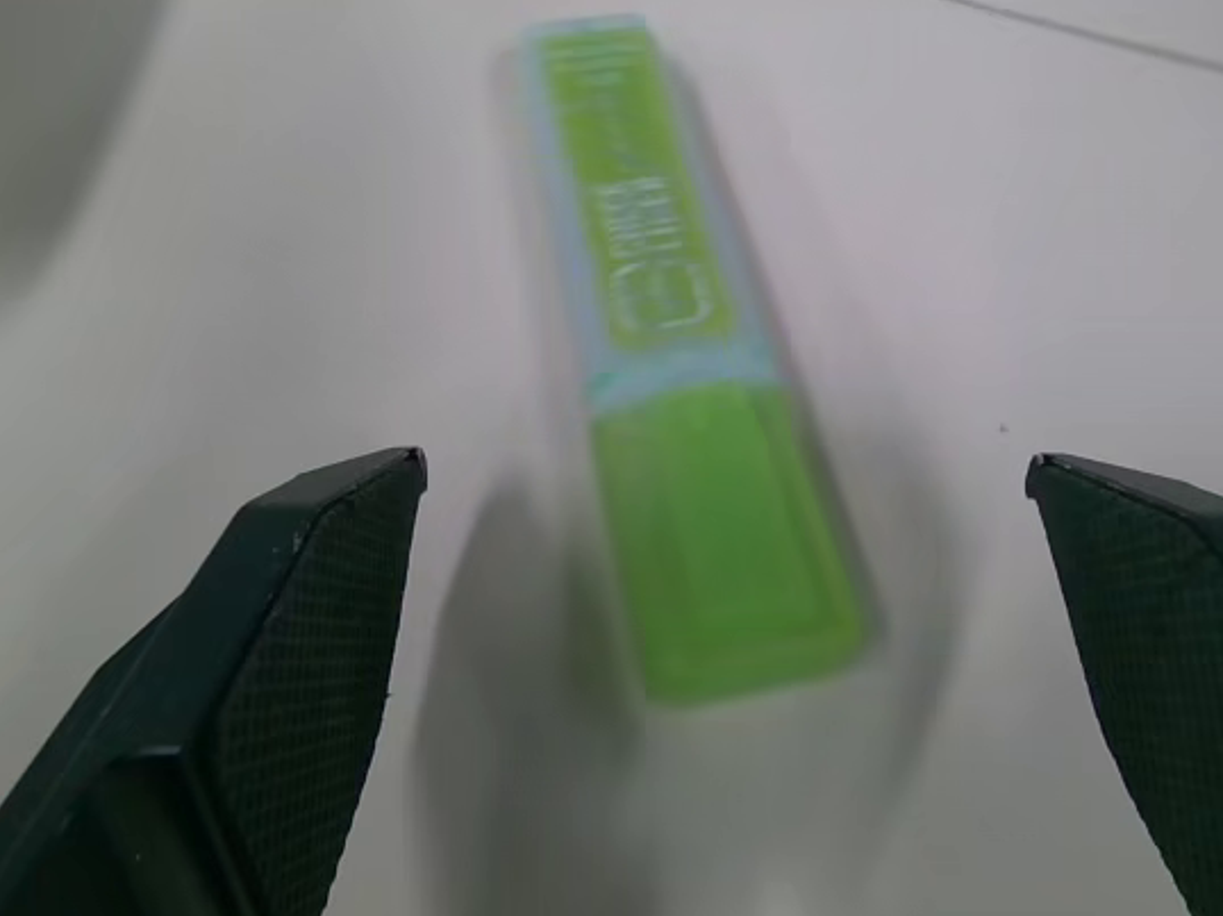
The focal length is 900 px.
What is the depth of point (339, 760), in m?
0.075
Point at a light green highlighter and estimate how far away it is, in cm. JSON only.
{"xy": [724, 535], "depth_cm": 10.3}
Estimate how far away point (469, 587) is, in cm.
11.1
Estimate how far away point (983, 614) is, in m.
0.112
